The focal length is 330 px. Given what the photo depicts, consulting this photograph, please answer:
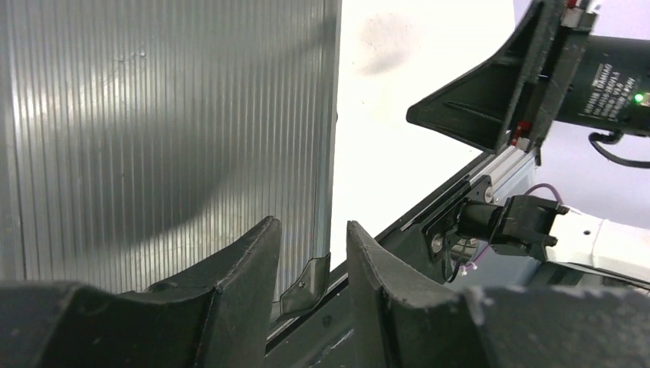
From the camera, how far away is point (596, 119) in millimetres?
212

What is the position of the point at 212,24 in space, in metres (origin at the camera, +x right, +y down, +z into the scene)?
(-0.066, -0.099, 0.198)

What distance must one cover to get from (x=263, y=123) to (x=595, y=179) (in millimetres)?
727

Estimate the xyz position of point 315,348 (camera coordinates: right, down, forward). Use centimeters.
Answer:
(-1.0, 20.1, 41.5)

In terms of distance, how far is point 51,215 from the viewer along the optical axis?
6.51 inches

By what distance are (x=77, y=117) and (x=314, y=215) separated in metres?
0.163

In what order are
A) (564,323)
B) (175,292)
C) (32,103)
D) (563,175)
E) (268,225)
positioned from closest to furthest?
(564,323), (175,292), (268,225), (32,103), (563,175)

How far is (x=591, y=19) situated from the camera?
184mm

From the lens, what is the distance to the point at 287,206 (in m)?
0.247

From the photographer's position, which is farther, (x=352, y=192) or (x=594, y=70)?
(x=352, y=192)

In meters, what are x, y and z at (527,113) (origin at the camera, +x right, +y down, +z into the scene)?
(0.142, -0.052, 0.228)

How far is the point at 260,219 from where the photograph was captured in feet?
0.771

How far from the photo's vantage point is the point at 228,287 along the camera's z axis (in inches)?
2.90

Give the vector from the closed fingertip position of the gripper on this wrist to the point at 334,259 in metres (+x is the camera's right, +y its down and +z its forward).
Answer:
(0.020, 0.073, 0.268)

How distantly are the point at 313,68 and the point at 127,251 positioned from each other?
0.563 feet

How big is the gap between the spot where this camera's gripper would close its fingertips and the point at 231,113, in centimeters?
10.5

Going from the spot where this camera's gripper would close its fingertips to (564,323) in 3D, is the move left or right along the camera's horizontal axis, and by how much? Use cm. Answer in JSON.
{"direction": "right", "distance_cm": 2.8}

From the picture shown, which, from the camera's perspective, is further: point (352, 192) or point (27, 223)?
point (352, 192)

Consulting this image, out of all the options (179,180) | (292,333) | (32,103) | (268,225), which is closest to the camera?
(268,225)

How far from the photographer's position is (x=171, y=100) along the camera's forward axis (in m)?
0.191

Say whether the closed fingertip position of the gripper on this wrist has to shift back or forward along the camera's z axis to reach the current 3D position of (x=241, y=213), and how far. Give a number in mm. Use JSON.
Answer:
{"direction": "forward", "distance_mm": 77}

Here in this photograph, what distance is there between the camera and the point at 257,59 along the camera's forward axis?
218 millimetres

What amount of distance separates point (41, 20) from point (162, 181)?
0.093 m

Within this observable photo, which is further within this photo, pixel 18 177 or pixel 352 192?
pixel 352 192

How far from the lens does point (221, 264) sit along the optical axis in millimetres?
89

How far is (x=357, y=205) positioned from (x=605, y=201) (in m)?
0.573

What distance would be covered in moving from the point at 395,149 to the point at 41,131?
38.1cm
